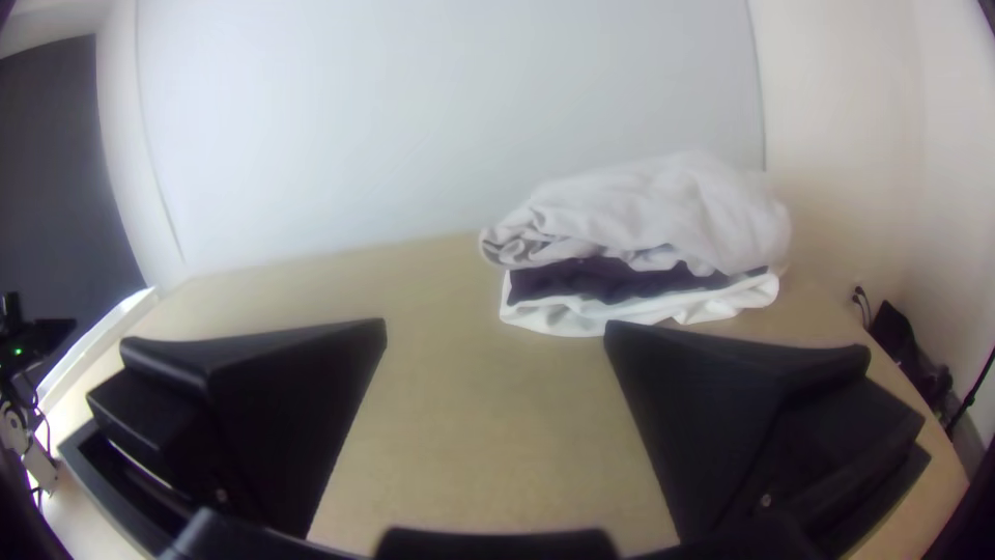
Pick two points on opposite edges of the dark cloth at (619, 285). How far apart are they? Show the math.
True size ~ 3.7 cm
Edge pixels: (619, 259), (619, 302)
Size in the image = 302 - 259 = 43 px
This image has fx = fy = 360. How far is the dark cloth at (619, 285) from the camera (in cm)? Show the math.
Depth = focal length * true size / size in the image = 360 * 3.7 / 43 = 31.0 cm
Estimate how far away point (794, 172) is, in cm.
65.3
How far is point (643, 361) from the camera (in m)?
0.083
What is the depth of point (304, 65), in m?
0.653
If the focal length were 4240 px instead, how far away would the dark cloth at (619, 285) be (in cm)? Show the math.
Depth = focal length * true size / size in the image = 4240 * 3.7 / 43 = 364.8 cm
